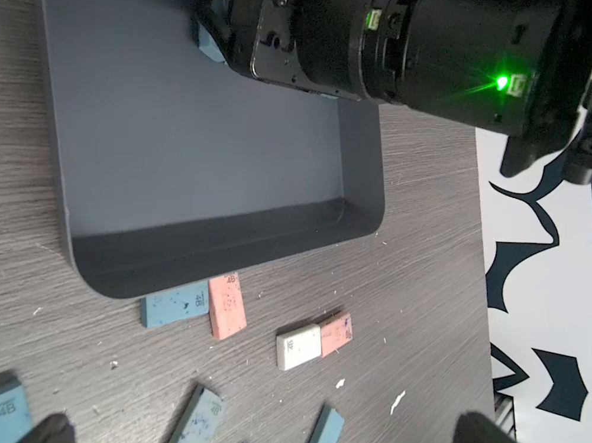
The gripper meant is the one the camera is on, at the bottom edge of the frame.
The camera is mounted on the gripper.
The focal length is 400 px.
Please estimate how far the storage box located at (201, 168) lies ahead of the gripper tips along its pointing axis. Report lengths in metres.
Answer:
0.197 m
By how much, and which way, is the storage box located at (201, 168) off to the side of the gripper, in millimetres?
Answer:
38 mm to the left
